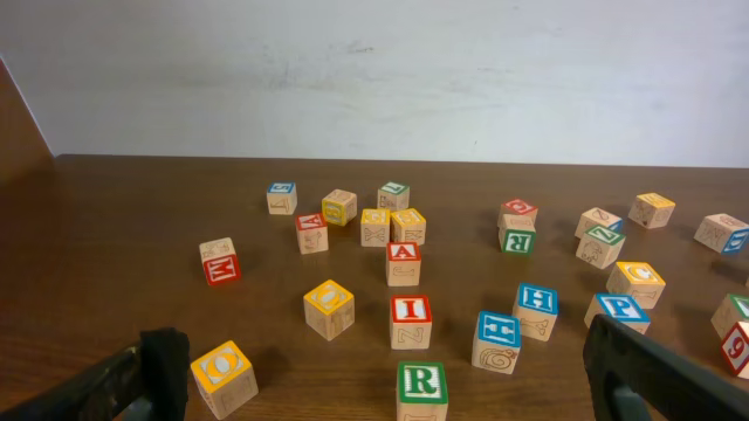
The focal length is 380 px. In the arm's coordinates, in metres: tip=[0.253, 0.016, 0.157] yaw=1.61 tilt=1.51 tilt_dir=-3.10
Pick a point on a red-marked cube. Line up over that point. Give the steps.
Red-marked cube: at (222, 270)
Where the gripper would land: below the picture
Offset right in the picture ≈ -0.143 m
Offset up in the picture ≈ 0.218 m
Picture right, in the arm's axes = (cos(yaw), sin(yaw)) = (cos(1.61), sin(1.61)) = (-0.039, 0.999)
Picture up, in the arm's axes = (-sin(yaw), cos(yaw)) = (-0.999, -0.039)
Move = offset right × picture right + offset up × picture up = -0.143 × (-0.039, 0.999) + 0.218 × (-0.999, -0.039) = (-0.212, -0.151) m
New position = tip + move = (0.253, 0.016) + (-0.212, -0.151) = (0.041, -0.135) m
Length of the move = √((-0.212)² + (-0.151)²) = 0.260 m
Lined up already (within 0.02 m)? 0.260 ≥ 0.02, so no
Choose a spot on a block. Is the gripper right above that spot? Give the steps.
Block: at (222, 368)
Where the gripper would land: below the picture
Offset right in the picture ≈ -0.097 m
Offset up in the picture ≈ 0.098 m
Picture right, in the arm's axes = (cos(yaw), sin(yaw)) = (cos(1.61), sin(1.61)) = (-0.039, 0.999)
Picture up, in the arm's axes = (-sin(yaw), cos(yaw)) = (-0.999, -0.039)
Move = offset right × picture right + offset up × picture up = -0.097 × (-0.039, 0.999) + 0.098 × (-0.999, -0.039) = (-0.094, -0.101) m
New position = tip + move = (0.253, 0.016) + (-0.094, -0.101) = (0.159, -0.085) m
Length of the move = √((-0.094)² + (-0.101)²) = 0.138 m
Lined up (within 0.02 m)? 0.138 ≥ 0.02, so no
